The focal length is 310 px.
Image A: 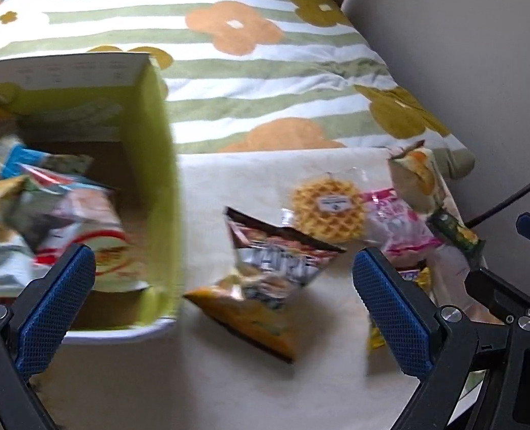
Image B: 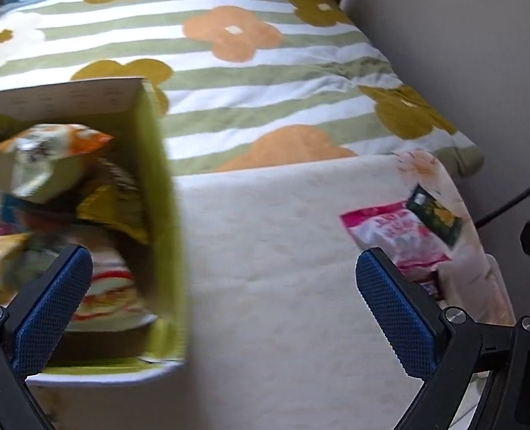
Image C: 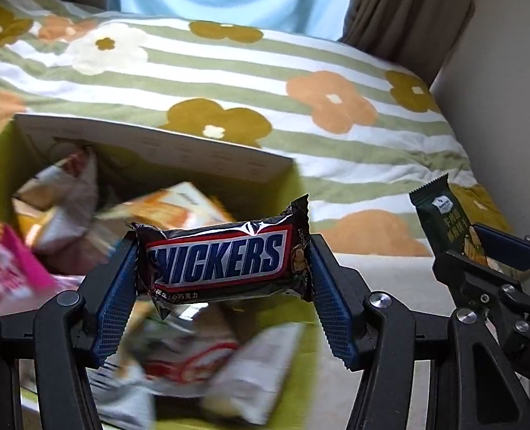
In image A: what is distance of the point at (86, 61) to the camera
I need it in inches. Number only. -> 9.5
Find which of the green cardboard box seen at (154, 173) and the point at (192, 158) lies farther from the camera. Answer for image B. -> point at (192, 158)
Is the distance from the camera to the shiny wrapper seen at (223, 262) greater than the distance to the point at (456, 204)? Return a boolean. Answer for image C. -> False
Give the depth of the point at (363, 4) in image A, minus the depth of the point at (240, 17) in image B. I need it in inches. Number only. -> 9.6
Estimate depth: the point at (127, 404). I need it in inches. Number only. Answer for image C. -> 6.3
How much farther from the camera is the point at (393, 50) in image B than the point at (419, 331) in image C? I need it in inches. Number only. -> 36.1
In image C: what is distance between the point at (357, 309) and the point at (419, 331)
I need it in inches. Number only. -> 0.8
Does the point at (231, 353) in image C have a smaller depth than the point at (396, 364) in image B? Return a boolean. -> True
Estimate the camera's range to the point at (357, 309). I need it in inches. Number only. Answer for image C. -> 3.2
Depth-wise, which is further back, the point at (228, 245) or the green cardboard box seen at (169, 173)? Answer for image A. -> point at (228, 245)
